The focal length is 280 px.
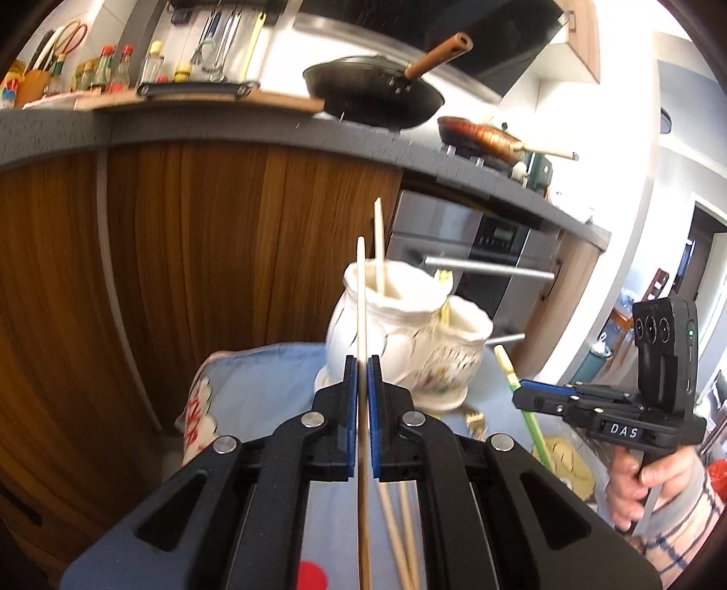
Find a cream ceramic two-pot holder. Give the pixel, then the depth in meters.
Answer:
(390, 333), 0.205 meters

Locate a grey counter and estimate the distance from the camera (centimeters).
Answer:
(272, 131), 29.8 centimeters

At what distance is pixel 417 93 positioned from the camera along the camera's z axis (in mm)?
481

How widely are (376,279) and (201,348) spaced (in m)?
0.37

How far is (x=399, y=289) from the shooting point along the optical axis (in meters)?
0.26

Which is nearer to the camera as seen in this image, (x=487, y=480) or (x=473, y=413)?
(x=487, y=480)

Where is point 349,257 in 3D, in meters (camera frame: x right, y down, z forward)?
(-0.024, -0.063, 0.465)

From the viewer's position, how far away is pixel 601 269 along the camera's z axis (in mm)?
869

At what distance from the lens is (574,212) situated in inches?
32.07

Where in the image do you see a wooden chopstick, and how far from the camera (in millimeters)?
(360, 290), 145 millimeters

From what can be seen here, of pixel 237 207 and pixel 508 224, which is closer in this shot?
pixel 237 207

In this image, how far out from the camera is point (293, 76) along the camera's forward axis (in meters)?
0.69

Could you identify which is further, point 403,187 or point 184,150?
point 403,187

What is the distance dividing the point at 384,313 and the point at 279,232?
26.5 cm

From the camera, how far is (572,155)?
0.51 m

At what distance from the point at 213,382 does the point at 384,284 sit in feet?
0.67

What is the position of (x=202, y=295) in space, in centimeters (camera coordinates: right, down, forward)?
(-25.7, 0.1, 39.6)

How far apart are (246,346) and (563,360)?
1291 millimetres

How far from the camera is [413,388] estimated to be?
0.829ft

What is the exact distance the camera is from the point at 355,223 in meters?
0.44
